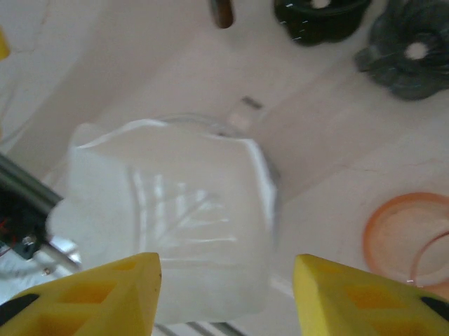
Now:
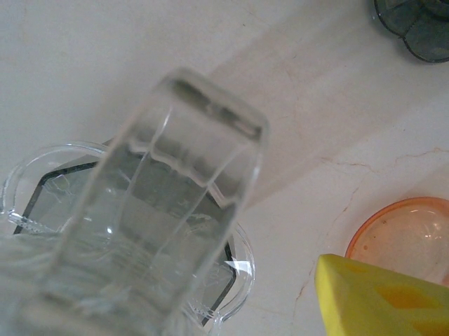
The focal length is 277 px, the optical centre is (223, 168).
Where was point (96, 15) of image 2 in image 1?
[207, 87]
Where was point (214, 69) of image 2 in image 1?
[270, 111]
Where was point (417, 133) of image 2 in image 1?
[413, 148]
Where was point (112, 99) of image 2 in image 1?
[211, 130]
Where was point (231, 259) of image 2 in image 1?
[280, 235]
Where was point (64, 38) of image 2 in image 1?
[190, 99]
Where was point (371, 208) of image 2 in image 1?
[383, 203]
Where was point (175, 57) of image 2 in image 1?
[248, 105]
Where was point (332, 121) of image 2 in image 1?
[348, 141]
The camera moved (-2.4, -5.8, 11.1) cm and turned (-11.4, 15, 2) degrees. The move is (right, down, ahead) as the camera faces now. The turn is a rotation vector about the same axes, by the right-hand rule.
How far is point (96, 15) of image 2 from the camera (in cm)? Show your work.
In image 1: (207, 87)
Lens distortion: small
Without the rotation = (207, 87) rotated by (11.4, -15, -2) degrees = (122, 18)
Shift in x = 122 - 96 = 26 px
Pixels from centre = 122 - 223 = -101 px
Depth = (focal length * move right - pixels from centre * move ahead) / shift = (277 * (-2.4) - (-101) * 11.1) / 26 = (-664.8 - (-1121.1)) / 26 = 456.3 / 26 = 17.6 cm
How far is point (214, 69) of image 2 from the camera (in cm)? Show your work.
In image 1: (270, 111)
Lens distortion: small
Without the rotation = (270, 111) rotated by (11.4, -15, -2) degrees = (194, 50)
Shift in x = 194 - 214 = -20 px
Pixels from centre = 194 - 223 = -29 px
Depth = (focal length * move right - pixels from centre * move ahead) / shift = (277 * (-2.4) - (-29) * 11.1) / (-20) = (-664.8 - (-321.9)) / (-20) = -342.9 / (-20) = 17.1 cm
